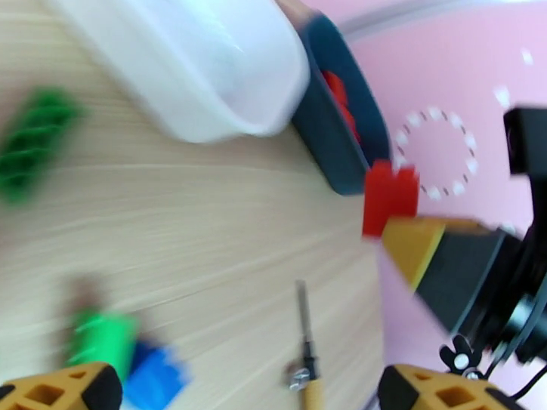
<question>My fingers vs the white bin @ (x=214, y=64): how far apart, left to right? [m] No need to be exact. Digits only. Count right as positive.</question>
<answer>-0.03</answer>
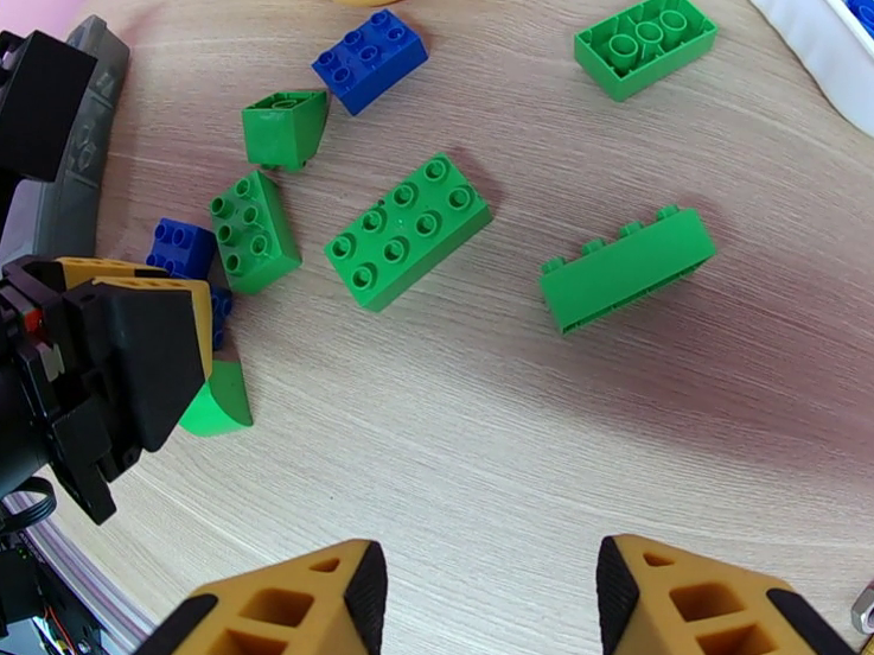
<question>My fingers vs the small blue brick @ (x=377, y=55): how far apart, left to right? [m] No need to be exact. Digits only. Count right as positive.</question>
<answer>-0.05</answer>
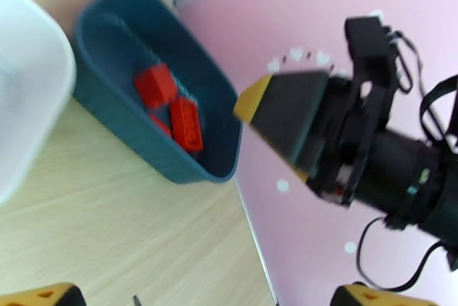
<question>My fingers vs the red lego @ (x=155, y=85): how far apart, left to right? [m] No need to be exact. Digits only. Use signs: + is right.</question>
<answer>-0.06</answer>
